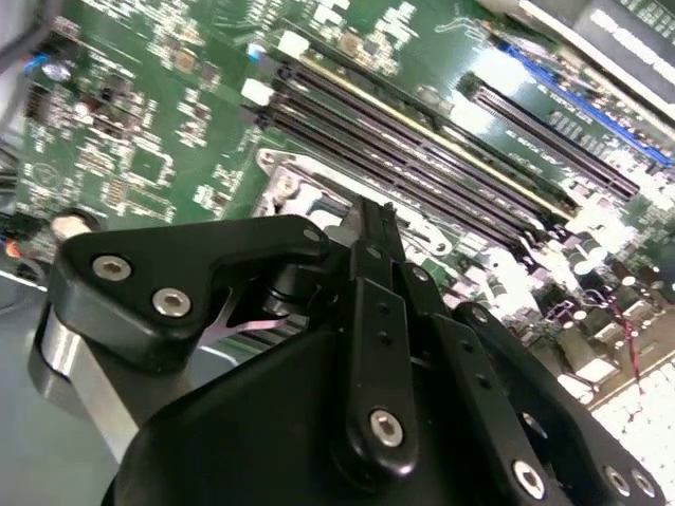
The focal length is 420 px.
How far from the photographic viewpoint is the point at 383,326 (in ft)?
0.278

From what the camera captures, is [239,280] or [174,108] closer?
[239,280]

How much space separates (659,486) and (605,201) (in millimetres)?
143

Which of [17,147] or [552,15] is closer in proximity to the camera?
[552,15]

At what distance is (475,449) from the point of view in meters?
0.069

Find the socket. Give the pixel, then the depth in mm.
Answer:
(294,188), 185 mm

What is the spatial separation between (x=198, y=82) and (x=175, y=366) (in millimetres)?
130

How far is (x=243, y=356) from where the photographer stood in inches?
9.75

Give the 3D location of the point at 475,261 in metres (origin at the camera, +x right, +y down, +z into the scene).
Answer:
(0.070, 0.004, 0.213)

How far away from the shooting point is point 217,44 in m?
0.157

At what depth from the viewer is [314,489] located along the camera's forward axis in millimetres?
57

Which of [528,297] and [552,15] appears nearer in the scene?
[552,15]

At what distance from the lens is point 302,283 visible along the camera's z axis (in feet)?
0.361

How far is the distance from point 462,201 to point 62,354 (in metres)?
0.165

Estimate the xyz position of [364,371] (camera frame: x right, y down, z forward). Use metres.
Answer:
(0.005, 0.020, 0.071)

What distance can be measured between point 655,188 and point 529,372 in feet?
0.480

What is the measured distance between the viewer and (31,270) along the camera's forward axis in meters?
0.209

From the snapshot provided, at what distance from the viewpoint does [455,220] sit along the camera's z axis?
0.640ft
